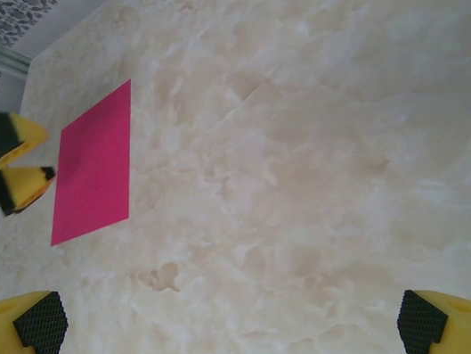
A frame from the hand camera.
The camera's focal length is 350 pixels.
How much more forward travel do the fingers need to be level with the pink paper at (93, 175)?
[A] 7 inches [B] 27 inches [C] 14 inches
C
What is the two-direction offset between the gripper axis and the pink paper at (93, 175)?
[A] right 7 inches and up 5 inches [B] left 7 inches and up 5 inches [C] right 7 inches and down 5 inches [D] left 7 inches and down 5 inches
D
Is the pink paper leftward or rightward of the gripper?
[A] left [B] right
A
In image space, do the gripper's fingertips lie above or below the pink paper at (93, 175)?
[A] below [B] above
A
